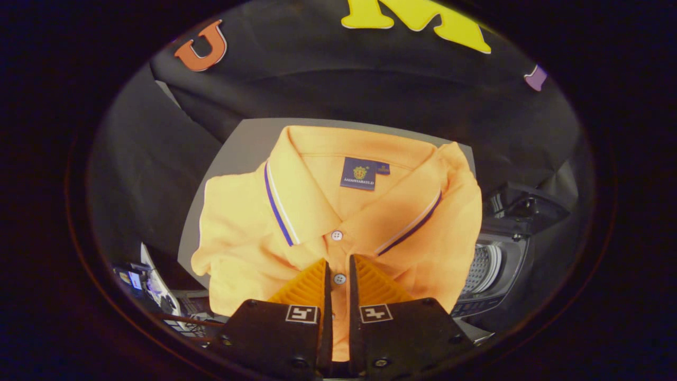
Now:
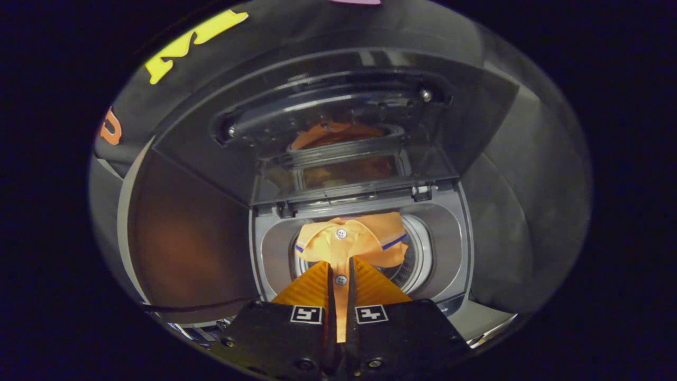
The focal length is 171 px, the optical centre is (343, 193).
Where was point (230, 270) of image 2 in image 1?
hidden
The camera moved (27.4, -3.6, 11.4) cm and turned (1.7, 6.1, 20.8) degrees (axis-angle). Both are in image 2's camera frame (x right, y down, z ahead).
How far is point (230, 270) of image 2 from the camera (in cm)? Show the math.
Same point in image 1: hidden, so can't triangulate
Estimated depth ≈ 20.3 cm
